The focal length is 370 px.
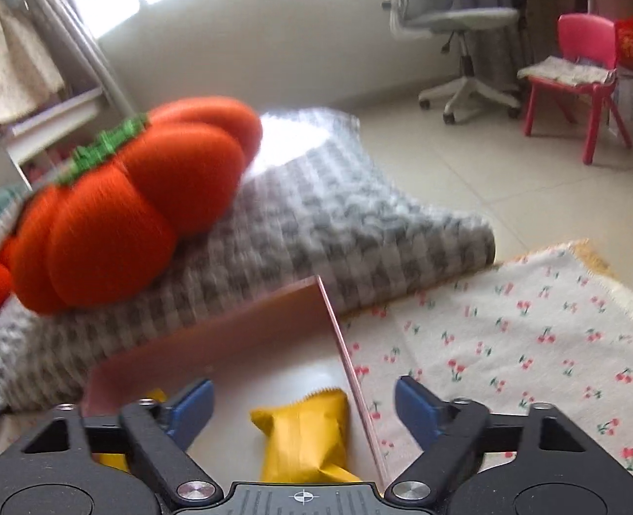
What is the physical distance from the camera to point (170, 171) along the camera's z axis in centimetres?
31.4

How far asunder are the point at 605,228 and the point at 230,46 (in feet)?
6.11

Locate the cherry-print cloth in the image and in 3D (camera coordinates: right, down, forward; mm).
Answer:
[525,344], at (164, 64, 248)

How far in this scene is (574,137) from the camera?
112.0 centimetres

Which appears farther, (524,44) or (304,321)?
(524,44)

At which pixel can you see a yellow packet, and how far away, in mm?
(304, 439), 191 mm

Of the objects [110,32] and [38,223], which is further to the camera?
[110,32]

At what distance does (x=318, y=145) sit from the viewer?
522mm

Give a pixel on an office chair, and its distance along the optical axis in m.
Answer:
(456, 29), 1.210 m

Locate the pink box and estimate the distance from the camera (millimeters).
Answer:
[255, 318], 320 millimeters

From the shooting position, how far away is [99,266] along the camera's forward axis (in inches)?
11.39

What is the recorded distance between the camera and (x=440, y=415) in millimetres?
89

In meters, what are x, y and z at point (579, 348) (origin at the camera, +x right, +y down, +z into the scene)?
(0.206, 0.065, 0.225)

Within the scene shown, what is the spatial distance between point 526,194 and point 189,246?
38.22 inches

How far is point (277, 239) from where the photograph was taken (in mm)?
347

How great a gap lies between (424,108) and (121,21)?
5.625 ft

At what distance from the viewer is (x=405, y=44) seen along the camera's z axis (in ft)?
5.90

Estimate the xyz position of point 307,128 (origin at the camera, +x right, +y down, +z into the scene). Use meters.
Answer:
(-0.013, -0.217, 0.593)

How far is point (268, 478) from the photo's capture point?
0.565 feet

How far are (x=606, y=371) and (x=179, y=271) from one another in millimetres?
396

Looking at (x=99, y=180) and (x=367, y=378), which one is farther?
(x=99, y=180)
